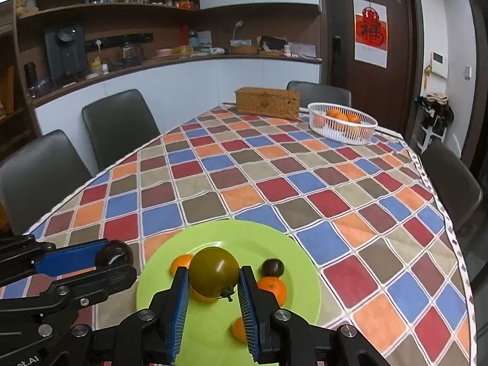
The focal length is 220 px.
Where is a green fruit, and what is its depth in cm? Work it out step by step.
Position in the image: (213, 270)
Edge pixels: (205, 297), (222, 248)
Apparent span = √((222 - 205)² + (297 - 248)²) = 52 px
Actual span ≈ 2.8 cm
Depth = focal length × actual span / apparent span = 220 × 2.8 / 52 = 11.8 cm
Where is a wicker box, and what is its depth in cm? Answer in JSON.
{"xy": [261, 101], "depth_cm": 77.9}
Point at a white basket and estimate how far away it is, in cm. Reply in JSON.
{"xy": [342, 131], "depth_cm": 60.0}
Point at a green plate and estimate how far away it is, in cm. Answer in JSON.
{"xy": [209, 351], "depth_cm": 19.6}
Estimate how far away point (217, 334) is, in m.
0.219
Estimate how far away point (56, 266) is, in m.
0.122
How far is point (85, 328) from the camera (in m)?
0.066
